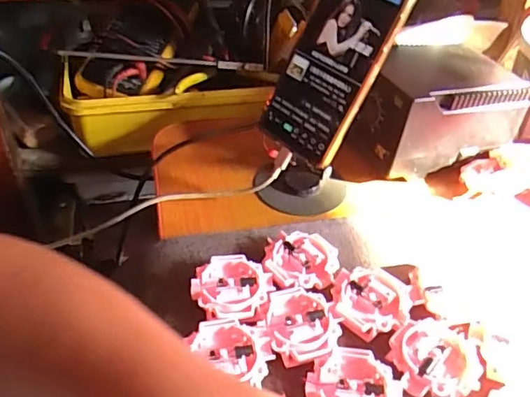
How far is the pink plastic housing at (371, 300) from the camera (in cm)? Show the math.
Endpoints: (332, 305), (412, 305)
Physical span ≈ 5.5 cm
Apparent span = 412 - 332 = 80 px
Focal length ≈ 510 px
Depth = focal length * physical span / apparent span = 510 * 5.5 / 80 = 35.1 cm
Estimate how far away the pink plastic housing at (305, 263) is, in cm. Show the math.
Endpoints: (261, 262), (339, 262)
Physical span ≈ 5.7 cm
Apparent span = 339 - 261 = 78 px
Depth = focal length * physical span / apparent span = 510 * 5.7 / 78 = 37.3 cm
